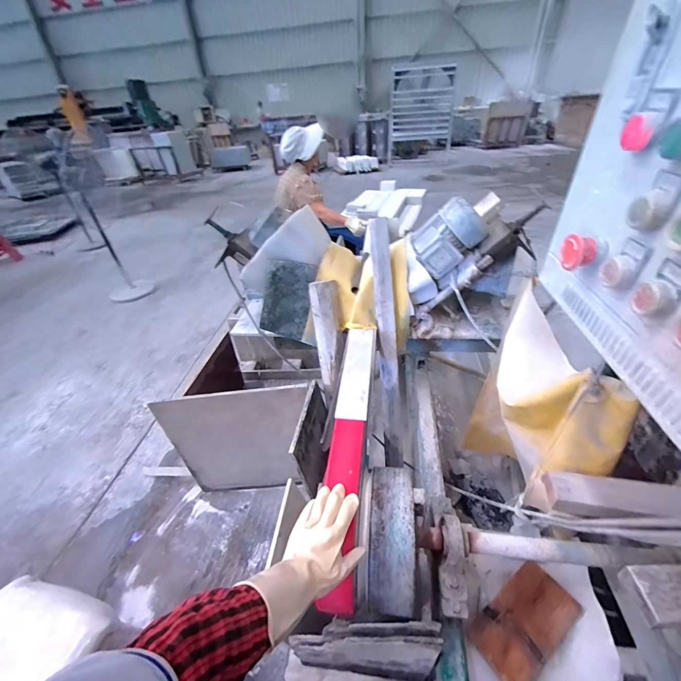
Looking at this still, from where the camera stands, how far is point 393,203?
8.175 feet

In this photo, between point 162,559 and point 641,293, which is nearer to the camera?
point 641,293

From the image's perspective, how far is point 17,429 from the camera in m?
1.444

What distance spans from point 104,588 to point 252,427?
72.1cm

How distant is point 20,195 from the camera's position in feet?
6.210

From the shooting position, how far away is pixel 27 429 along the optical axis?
146.9 cm

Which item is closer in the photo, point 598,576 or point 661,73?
point 661,73

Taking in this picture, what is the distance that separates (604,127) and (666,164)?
0.109 metres

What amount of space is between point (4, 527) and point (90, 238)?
165.4 cm

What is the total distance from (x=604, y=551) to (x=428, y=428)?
0.486 meters

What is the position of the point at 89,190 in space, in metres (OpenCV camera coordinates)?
(-1.360, -0.816, 1.747)

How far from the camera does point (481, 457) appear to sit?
4.727 ft

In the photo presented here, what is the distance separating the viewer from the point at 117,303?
2085 mm

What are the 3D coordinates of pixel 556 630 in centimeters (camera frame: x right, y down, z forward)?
(46.2, 62.0, 68.8)

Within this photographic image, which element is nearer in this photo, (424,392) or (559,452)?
(559,452)

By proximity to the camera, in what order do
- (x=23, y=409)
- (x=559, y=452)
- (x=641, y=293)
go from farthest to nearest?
1. (x=23, y=409)
2. (x=559, y=452)
3. (x=641, y=293)

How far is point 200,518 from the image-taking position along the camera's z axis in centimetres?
127.5

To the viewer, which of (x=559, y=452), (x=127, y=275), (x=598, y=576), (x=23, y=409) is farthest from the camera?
(x=127, y=275)

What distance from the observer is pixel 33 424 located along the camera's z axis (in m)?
1.488

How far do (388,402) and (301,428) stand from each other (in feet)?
1.011

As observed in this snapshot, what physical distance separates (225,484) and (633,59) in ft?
5.014

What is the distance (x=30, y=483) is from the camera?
1320mm

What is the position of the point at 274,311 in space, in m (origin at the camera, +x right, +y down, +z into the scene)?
(-0.211, -0.091, 1.028)
